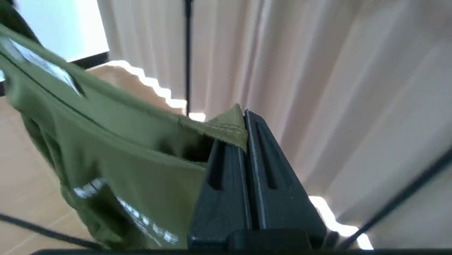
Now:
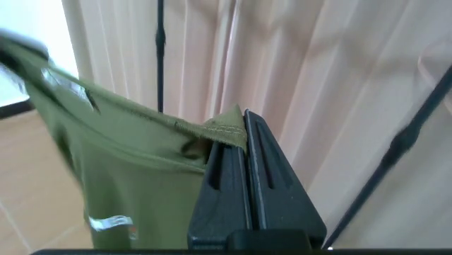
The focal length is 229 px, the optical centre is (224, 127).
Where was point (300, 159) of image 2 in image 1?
[337, 132]
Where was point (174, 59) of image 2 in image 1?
[204, 19]
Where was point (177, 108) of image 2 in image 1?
[206, 73]
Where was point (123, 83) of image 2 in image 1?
[151, 47]
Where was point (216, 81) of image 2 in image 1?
[249, 45]
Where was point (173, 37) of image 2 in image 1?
out of view
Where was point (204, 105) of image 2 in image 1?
[234, 70]
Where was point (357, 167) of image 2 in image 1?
[403, 145]
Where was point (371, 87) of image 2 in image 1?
[439, 52]
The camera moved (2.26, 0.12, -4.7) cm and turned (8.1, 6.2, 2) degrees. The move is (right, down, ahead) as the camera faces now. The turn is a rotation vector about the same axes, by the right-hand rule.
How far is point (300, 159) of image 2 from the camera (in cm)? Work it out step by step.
In image 1: (337, 132)
Lens distortion: small
Corrected for the turn = (337, 132) rotated by (-8.1, -6.2, -2) degrees = (309, 160)
Disparity in x = 309 − 300 = 9 px, too small to triangulate
Depth ≈ 96.5 cm
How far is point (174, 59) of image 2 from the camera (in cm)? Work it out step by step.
In image 1: (204, 19)
Lens distortion: small
Corrected for the turn = (204, 19) rotated by (-8.1, -6.2, -2) degrees = (177, 56)
Disparity in x = 177 − 174 = 3 px, too small to triangulate
Depth ≈ 105.5 cm
